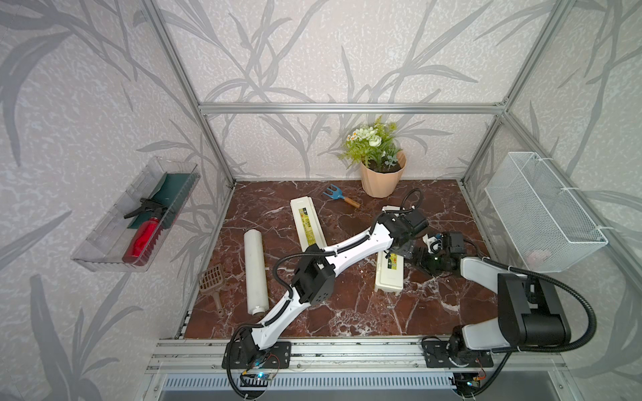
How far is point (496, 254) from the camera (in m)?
1.03
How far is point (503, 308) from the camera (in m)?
0.48
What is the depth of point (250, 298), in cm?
81.2
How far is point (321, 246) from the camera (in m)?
0.90
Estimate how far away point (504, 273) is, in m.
0.49
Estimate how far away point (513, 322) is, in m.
0.45
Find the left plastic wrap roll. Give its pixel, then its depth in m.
(255, 270), 0.883 m
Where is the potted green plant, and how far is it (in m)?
(383, 169), 1.111 m
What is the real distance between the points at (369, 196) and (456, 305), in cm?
55.3
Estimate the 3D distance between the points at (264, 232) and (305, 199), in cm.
22.2
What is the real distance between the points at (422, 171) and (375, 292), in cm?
67.5
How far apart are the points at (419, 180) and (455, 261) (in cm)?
60.4
